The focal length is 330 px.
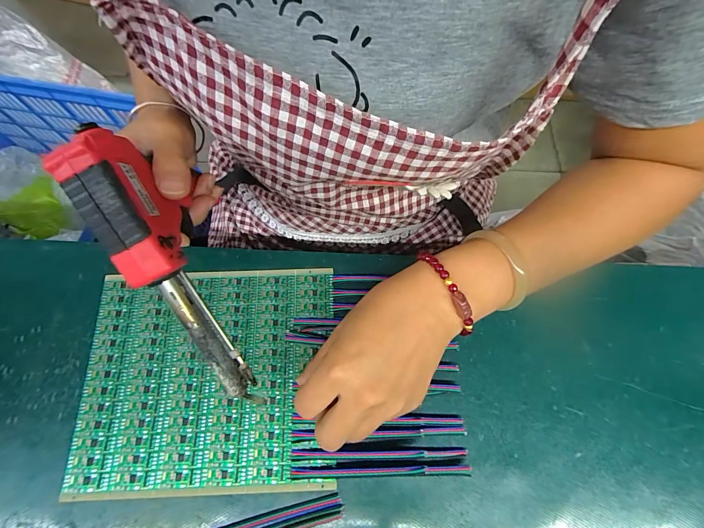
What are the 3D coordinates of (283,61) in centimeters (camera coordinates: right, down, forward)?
(-3.8, -11.2, 18.3)

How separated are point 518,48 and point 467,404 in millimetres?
238

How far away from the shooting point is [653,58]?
17.6cm

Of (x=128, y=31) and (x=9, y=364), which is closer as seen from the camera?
(x=128, y=31)

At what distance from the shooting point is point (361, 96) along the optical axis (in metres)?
0.18

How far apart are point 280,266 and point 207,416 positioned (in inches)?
5.12

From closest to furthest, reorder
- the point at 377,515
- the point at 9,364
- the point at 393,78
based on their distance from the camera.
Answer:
the point at 393,78, the point at 377,515, the point at 9,364

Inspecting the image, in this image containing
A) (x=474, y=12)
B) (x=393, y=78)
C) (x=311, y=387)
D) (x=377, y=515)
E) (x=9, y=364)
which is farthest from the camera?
(x=9, y=364)

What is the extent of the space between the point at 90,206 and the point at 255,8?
0.437 ft

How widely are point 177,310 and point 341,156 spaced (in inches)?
5.32

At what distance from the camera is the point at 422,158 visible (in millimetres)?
191

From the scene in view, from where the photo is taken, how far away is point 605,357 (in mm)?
269

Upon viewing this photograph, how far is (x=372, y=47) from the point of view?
16.7cm

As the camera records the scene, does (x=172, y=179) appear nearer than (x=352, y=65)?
No

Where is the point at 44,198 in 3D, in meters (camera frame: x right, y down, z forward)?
(-0.914, -0.196, 0.980)

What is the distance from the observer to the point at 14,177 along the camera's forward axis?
1.01 m

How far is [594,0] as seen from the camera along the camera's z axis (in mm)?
132

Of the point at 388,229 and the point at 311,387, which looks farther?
the point at 388,229

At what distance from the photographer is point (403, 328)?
0.667 feet

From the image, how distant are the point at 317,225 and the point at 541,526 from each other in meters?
0.31

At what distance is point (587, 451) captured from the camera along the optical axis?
247 mm

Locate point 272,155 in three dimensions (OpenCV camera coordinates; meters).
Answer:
(-0.053, -0.072, 0.220)

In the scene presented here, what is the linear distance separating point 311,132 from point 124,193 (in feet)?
0.35
